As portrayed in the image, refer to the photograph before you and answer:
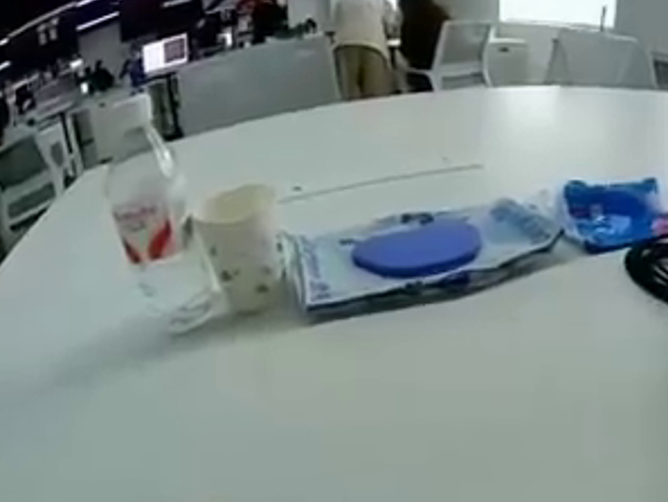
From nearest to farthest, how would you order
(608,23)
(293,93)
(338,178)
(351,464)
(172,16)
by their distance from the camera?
(351,464) → (338,178) → (293,93) → (608,23) → (172,16)

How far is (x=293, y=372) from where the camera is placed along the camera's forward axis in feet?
0.966

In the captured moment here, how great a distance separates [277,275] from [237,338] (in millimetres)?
56

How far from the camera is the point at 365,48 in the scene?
9.314 ft

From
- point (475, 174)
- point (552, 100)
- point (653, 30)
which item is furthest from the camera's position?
point (653, 30)

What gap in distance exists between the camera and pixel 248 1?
5.377 m

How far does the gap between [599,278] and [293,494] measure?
0.274m

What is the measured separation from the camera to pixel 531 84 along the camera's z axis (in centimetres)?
330.2

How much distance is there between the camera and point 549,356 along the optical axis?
261 mm

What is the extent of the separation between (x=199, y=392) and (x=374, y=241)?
192 mm

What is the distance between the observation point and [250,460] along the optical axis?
237 mm

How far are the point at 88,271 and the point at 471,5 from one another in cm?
509.9

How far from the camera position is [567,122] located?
77.2 cm

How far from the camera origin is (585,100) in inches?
37.94

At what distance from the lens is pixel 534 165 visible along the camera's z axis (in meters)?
0.567

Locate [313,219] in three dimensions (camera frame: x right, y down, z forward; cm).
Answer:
(-2.2, -3.3, 50.3)

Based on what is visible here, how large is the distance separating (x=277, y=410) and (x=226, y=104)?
1143 mm

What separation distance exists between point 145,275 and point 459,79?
10.108 feet

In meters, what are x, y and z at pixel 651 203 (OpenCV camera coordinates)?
(0.310, -0.060, 0.399)

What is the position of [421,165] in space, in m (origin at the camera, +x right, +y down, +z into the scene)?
(0.110, -0.113, 0.609)

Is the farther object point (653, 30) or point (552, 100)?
point (653, 30)

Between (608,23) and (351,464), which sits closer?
(351,464)

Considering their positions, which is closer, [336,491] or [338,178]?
[336,491]
